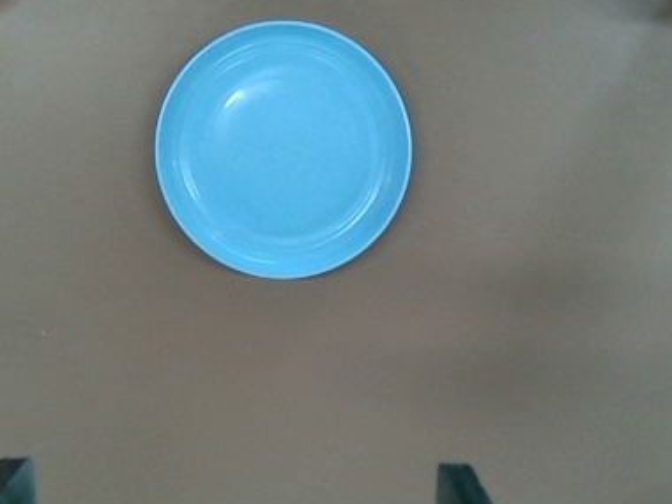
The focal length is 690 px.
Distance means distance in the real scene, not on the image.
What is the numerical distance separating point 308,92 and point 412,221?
5.30 inches

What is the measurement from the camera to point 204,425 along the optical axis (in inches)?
23.27

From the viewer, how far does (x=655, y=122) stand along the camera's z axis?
560 mm

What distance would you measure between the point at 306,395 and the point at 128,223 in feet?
0.687

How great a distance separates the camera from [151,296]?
56.7cm

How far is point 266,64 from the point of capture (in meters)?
0.529

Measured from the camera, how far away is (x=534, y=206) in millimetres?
568

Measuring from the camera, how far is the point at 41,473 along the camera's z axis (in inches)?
23.34

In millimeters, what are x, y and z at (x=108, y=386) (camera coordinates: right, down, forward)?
(-196, 116, 580)

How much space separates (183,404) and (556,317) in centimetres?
32.5

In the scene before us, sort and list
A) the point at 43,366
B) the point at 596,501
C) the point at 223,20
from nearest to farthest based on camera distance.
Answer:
the point at 223,20
the point at 43,366
the point at 596,501

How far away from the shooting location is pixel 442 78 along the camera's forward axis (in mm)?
545

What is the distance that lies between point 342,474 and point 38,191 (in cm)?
35.5

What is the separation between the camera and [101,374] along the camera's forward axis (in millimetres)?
578

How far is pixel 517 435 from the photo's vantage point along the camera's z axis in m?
0.606

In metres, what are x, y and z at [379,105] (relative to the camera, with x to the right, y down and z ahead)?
(0.033, -0.115, 0.535)

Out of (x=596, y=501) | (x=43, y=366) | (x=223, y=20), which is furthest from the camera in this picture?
(x=596, y=501)

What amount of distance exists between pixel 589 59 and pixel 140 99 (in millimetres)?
358

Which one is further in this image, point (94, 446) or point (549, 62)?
point (94, 446)

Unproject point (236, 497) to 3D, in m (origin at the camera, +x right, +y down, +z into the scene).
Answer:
(-0.089, 0.217, 0.606)

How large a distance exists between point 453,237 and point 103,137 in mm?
297

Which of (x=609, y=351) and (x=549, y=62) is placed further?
(x=609, y=351)

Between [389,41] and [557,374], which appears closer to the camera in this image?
[389,41]
